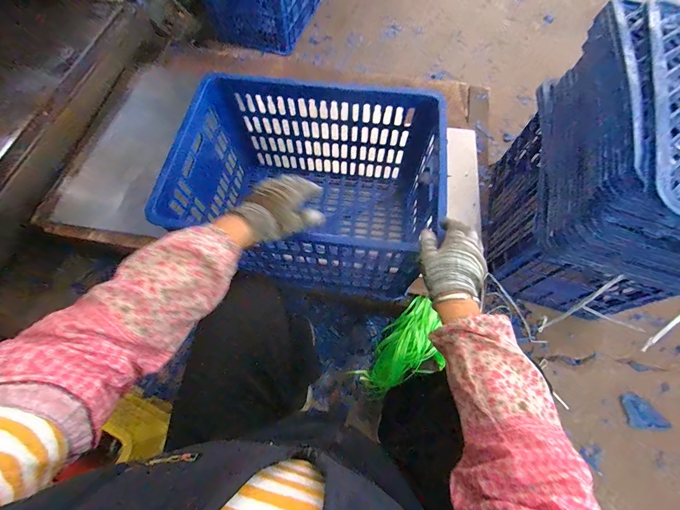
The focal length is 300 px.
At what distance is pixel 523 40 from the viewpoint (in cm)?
141.7

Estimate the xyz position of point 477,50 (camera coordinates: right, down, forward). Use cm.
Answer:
(62.8, -93.1, 136.4)

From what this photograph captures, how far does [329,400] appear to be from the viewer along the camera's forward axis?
2.528 feet

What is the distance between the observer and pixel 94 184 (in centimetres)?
94.5

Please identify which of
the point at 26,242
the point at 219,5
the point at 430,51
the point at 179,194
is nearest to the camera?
the point at 179,194

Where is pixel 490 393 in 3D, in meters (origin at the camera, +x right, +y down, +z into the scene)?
(0.149, 0.137, 0.296)

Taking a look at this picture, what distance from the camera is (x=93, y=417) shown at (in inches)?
9.90

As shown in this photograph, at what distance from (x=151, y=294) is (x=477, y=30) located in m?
1.830

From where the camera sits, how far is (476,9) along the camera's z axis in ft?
5.094

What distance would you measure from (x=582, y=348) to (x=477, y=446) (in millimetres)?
774

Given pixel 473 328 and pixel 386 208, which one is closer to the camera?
pixel 473 328

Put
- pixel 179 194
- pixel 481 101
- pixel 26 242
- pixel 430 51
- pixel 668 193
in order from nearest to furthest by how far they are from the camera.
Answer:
pixel 668 193
pixel 179 194
pixel 26 242
pixel 481 101
pixel 430 51

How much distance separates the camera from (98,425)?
261 mm

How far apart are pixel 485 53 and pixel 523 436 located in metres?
1.605

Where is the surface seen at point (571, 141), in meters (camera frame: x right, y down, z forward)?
(0.484, -0.237, 0.625)

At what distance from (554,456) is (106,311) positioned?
1.401 feet

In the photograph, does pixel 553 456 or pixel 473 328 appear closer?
pixel 553 456

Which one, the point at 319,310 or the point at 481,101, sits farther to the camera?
the point at 481,101

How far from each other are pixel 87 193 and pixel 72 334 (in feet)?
2.970

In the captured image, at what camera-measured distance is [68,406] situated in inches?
9.22

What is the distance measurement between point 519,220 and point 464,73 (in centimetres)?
85.2

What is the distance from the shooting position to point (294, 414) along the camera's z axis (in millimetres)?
746

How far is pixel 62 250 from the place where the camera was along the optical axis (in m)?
0.859
